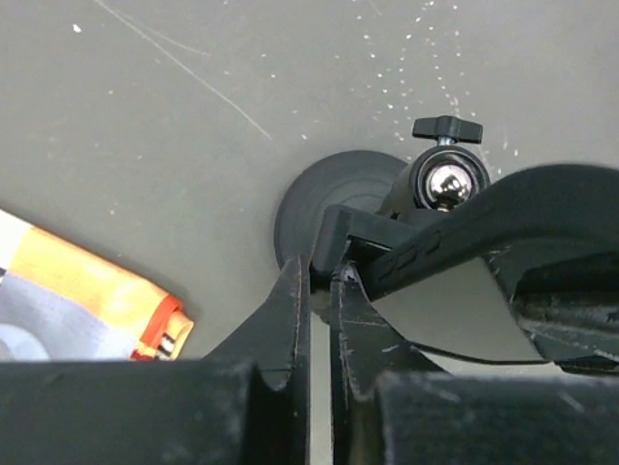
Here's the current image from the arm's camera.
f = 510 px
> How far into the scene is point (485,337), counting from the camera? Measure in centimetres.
12.5 centimetres
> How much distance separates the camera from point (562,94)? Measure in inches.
14.1 inches
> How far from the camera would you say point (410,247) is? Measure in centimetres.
11.2 centimetres
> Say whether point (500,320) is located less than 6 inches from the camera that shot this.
Yes
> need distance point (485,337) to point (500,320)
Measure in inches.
0.6 inches
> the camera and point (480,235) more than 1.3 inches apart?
Yes
